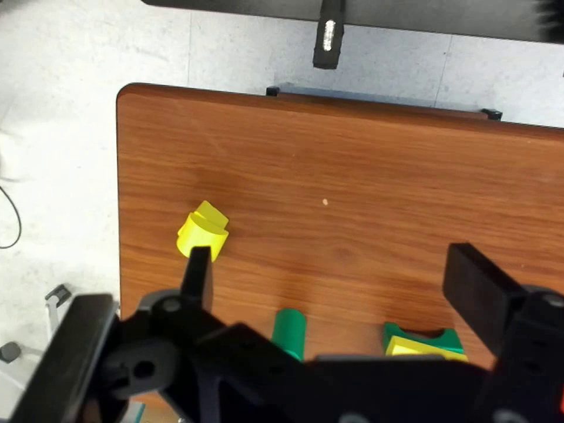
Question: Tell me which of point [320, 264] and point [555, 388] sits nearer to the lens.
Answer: point [555, 388]

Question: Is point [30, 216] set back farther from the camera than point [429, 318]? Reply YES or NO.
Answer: YES

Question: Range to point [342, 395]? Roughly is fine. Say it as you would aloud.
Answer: seven centimetres

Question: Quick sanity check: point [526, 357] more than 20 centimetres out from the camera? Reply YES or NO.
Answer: NO

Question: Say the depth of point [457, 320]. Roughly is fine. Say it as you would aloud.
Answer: thirty-eight centimetres

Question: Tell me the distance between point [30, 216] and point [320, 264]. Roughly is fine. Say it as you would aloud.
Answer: one hundred nineteen centimetres

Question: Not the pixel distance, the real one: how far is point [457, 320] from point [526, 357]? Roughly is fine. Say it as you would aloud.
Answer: thirty-two centimetres

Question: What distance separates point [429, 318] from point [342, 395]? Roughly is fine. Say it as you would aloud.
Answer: thirty-four centimetres

